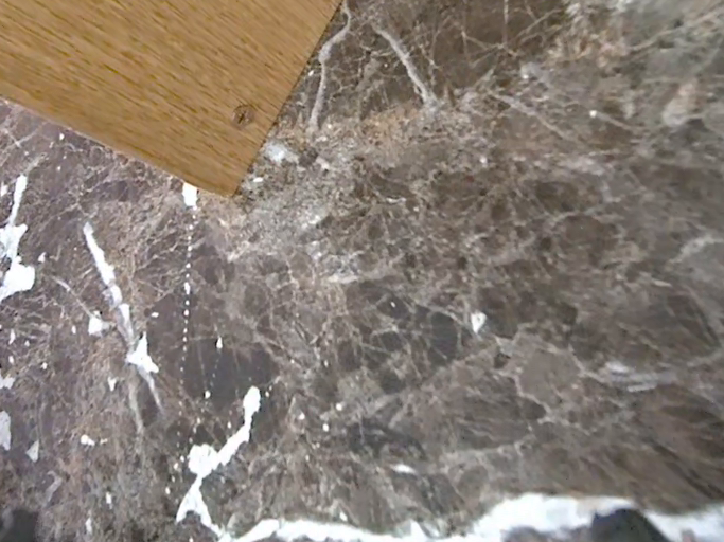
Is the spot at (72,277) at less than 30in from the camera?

yes

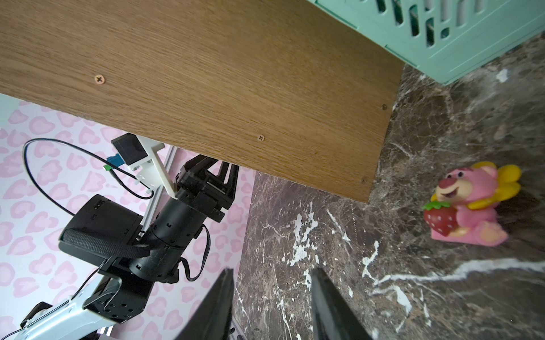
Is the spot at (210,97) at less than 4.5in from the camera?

no

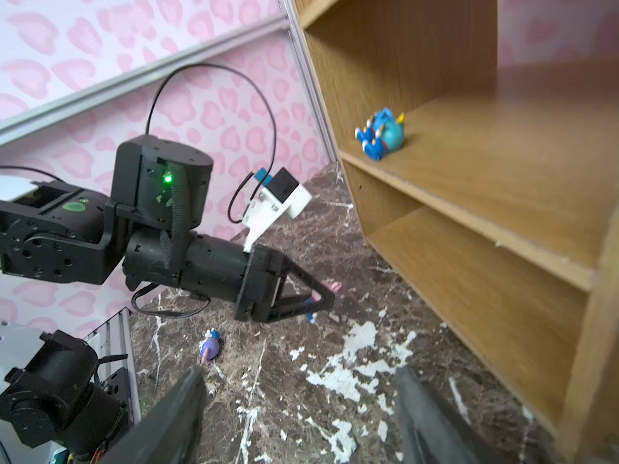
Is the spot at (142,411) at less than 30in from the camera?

yes

